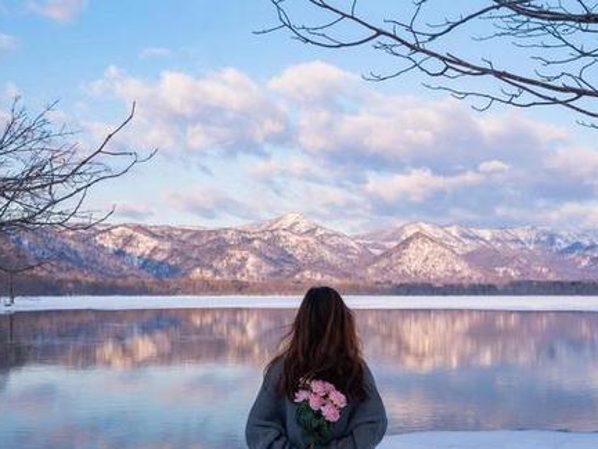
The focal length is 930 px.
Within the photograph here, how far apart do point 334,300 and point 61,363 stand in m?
16.8

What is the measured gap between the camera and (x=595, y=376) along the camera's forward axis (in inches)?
647

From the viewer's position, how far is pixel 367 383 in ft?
9.22

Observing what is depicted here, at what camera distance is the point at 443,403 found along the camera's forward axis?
1275 centimetres

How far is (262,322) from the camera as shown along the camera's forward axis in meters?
37.0

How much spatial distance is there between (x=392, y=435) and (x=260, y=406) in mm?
6889

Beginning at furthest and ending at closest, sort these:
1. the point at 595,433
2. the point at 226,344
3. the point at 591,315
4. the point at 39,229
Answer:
the point at 591,315 → the point at 226,344 → the point at 595,433 → the point at 39,229

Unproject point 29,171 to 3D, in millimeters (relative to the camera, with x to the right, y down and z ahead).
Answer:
(-830, -164, 2883)

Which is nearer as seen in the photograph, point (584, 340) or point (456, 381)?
point (456, 381)

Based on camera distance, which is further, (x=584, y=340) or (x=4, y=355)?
(x=584, y=340)

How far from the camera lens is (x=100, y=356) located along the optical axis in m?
20.4

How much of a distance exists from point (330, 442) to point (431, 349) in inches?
774

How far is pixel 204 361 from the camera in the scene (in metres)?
19.2

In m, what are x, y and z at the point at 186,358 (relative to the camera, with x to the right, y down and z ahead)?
(-2.41, 2.85, 19.87)

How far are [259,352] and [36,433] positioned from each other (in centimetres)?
1096

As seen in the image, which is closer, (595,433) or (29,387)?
(595,433)

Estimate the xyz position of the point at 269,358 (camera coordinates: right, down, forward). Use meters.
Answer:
(-0.64, 2.86, 19.87)

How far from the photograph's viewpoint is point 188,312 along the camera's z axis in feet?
159

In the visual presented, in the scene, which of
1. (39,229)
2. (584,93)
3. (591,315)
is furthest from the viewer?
(591,315)

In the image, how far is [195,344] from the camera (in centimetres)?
2386

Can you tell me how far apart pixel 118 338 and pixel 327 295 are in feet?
78.4

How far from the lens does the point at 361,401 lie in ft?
9.17

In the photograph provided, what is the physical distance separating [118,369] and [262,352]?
4.51 metres
